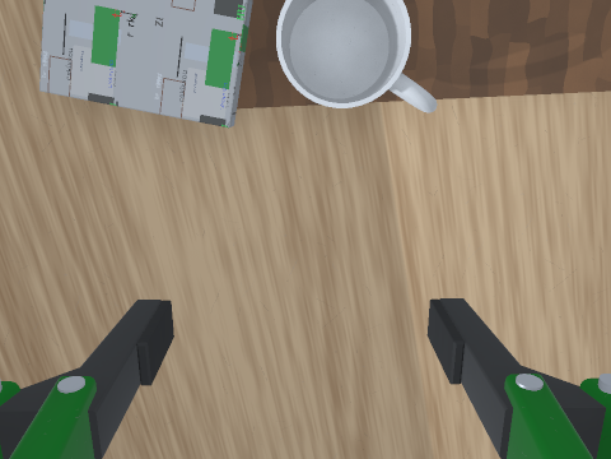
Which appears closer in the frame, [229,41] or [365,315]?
[229,41]

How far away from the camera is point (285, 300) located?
1.479 ft

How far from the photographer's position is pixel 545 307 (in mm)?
445

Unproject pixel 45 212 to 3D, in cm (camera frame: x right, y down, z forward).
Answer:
(-21.7, -1.4, 43.7)

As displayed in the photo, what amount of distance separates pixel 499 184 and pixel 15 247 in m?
0.405

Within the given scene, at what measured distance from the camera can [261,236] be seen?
436 mm

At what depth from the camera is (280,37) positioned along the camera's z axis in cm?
31.0

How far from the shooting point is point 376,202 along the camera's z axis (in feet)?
1.394

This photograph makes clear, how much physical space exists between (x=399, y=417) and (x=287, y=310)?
0.145m

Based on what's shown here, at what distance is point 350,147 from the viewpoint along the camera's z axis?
41.4cm

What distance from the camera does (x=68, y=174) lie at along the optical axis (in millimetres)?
427

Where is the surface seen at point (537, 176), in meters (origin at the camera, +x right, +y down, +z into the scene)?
(0.183, -0.042, 0.415)

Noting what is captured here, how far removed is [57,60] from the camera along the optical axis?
377 mm

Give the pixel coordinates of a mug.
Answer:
[348, 51]

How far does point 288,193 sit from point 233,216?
0.162 ft

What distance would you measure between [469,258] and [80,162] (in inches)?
12.86
